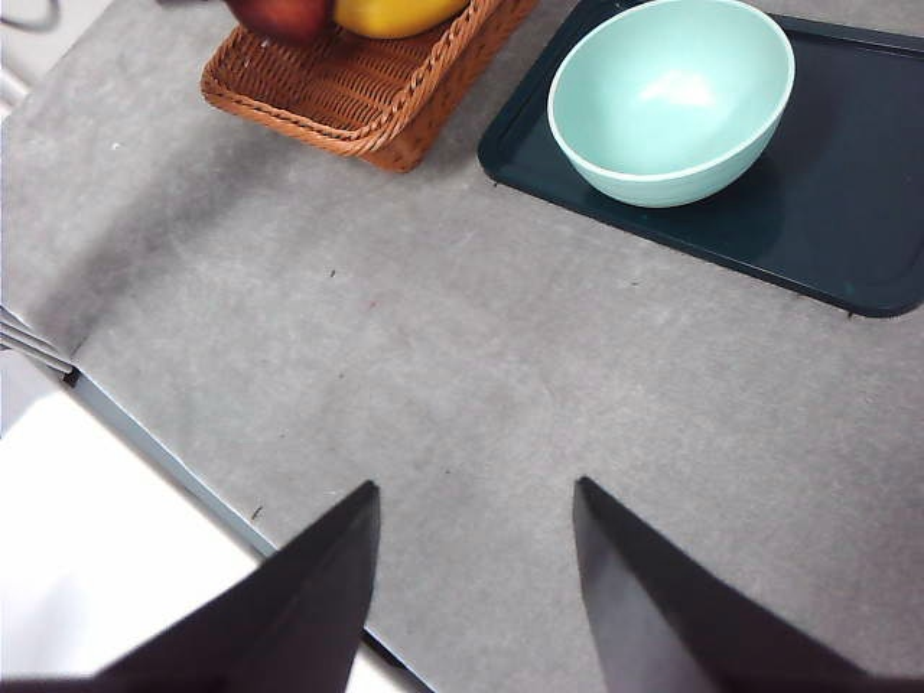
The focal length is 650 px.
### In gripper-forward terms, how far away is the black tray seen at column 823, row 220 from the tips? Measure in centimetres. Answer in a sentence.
The axial distance from the jaws to the black tray seen at column 823, row 220 is 22.7cm.

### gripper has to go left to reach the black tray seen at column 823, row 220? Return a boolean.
False

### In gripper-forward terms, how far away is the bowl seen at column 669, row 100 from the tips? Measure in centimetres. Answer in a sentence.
The bowl seen at column 669, row 100 lies ahead of the gripper tips, along the gripper axis, by 30.5cm.

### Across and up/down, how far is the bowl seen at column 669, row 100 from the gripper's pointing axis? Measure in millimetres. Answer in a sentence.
To line the gripper up with the bowl seen at column 669, row 100 in its own frame, it should move 115mm to the right and 67mm up.

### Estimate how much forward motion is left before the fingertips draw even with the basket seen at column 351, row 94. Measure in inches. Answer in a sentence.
Only counting the approach direction, the basket seen at column 351, row 94 is forward of the fingertip plane by 16.6in.

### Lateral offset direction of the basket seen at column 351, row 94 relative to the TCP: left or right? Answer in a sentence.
To grasp the basket seen at column 351, row 94, the jaws have to slide left.

